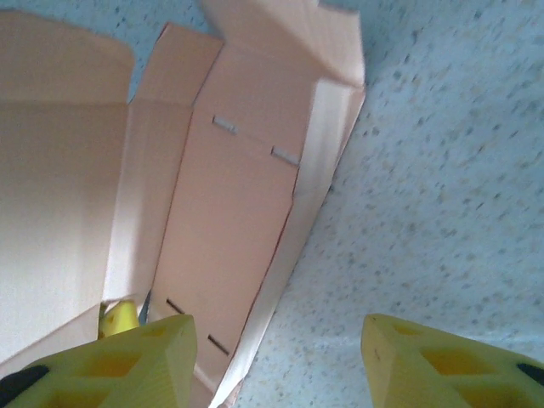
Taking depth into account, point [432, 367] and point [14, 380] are 7.7 centimeters apart.
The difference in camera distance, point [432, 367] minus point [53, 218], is -9.7 centimeters.
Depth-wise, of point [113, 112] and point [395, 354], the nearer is point [395, 354].
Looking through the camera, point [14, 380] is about 6.0 centimeters away.
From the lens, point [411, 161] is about 14.5 centimeters away.
